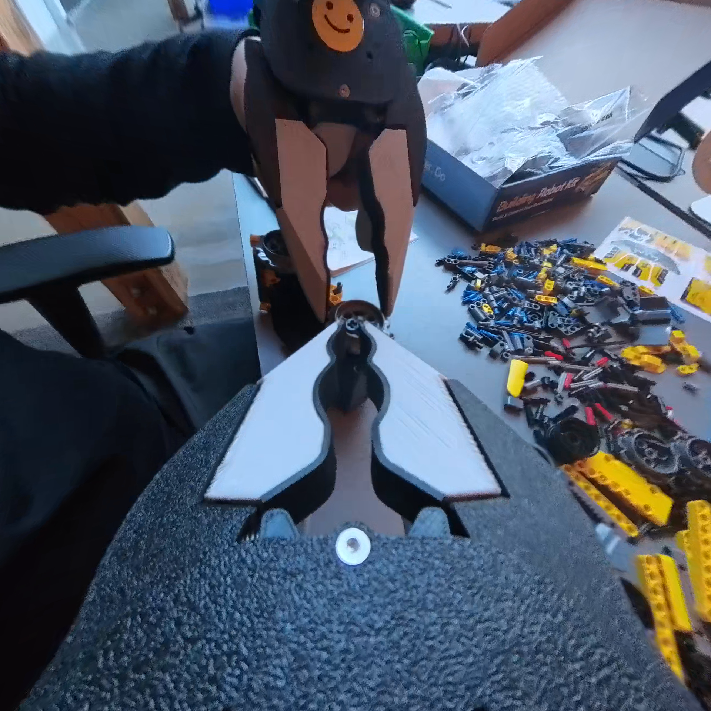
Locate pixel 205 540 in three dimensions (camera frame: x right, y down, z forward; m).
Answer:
(-0.028, 0.035, 0.056)

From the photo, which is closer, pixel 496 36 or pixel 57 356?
pixel 57 356

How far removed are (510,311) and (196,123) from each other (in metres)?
0.32

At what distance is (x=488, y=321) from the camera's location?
298 millimetres

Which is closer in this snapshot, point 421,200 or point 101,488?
point 101,488

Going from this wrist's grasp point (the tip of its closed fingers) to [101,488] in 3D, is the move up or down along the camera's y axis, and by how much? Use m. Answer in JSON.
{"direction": "down", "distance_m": 0.114}

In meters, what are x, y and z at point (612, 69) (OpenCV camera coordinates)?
(0.377, -0.419, 0.437)

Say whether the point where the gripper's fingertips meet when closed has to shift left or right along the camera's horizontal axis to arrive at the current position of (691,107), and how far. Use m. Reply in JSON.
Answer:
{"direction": "right", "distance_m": 1.011}

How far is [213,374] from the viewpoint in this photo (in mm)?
359

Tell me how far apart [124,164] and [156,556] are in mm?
311

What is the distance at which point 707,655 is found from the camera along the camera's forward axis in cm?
17.0

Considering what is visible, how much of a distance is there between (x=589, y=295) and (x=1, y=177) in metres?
0.56

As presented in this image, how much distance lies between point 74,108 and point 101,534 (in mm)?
313

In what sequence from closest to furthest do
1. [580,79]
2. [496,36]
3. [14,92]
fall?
1. [14,92]
2. [580,79]
3. [496,36]

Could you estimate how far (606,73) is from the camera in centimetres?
43.9

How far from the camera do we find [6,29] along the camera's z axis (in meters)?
0.56

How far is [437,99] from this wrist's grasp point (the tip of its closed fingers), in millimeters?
463

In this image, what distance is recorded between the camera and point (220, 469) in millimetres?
69

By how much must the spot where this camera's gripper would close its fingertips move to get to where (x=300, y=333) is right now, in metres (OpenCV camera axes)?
(-0.051, -0.006, 0.122)

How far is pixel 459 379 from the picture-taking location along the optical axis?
27.0cm

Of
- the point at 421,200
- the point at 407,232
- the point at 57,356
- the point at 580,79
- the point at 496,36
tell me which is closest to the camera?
the point at 407,232

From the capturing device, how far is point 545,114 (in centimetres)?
37.9

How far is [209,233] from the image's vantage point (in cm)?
141.7

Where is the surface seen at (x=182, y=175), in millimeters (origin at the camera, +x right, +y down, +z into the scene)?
(-147, -153, 254)

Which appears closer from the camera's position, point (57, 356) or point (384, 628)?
point (384, 628)

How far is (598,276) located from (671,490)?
0.732 feet

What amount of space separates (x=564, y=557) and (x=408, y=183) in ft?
0.58
